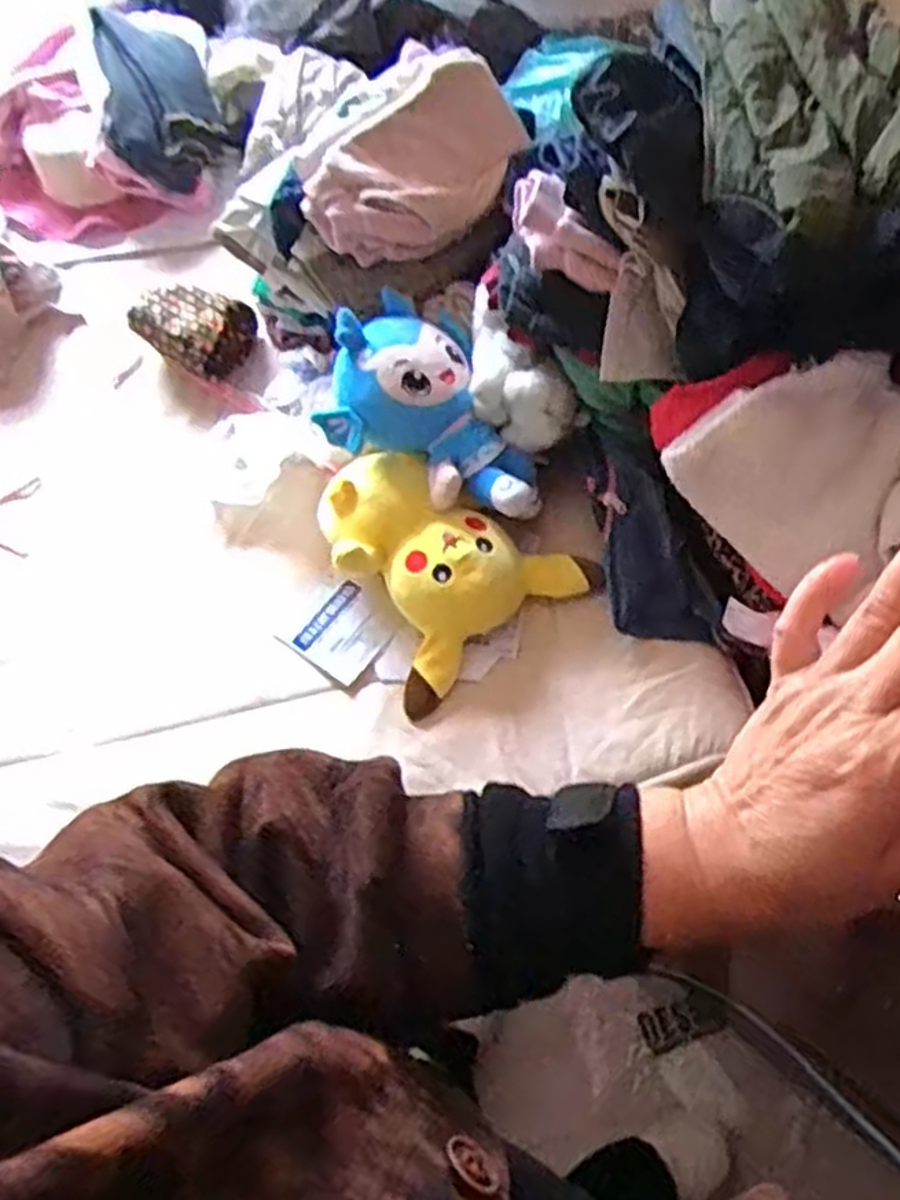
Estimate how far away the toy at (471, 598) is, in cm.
100.0
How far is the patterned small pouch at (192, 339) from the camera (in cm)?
116.8
